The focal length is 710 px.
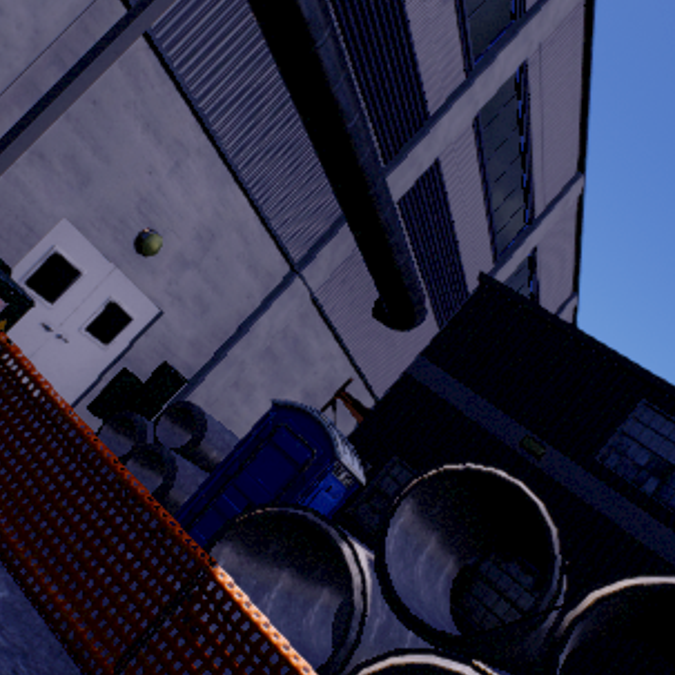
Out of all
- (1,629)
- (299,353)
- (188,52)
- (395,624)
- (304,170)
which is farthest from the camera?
(299,353)

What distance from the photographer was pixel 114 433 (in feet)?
41.5

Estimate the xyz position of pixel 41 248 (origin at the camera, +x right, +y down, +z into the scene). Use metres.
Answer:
(-4.34, -1.29, 10.32)

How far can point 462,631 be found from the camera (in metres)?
12.6

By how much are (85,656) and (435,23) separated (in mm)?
12766

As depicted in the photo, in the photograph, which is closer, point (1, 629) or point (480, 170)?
point (1, 629)

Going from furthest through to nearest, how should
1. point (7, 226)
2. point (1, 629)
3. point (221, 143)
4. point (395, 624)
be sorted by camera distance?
point (221, 143), point (7, 226), point (395, 624), point (1, 629)

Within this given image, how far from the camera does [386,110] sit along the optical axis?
47.3 ft

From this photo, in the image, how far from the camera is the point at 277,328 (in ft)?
50.3

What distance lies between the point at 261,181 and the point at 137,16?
571 centimetres

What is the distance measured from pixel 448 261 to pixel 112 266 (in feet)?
36.3

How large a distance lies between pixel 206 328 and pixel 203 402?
179 centimetres

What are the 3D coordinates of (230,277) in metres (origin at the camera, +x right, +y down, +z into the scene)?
(-2.07, -1.14, 13.62)

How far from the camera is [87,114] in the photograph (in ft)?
31.6

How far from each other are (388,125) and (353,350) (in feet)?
20.6

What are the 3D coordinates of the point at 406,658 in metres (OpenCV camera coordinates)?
(0.58, 2.74, 6.01)

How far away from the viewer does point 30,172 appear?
31.0 ft

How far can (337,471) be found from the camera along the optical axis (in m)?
10.9

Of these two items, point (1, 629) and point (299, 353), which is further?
point (299, 353)

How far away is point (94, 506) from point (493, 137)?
1562 centimetres

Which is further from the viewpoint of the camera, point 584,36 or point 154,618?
point 584,36

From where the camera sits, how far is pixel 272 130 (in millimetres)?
12374

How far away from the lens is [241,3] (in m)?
10.5
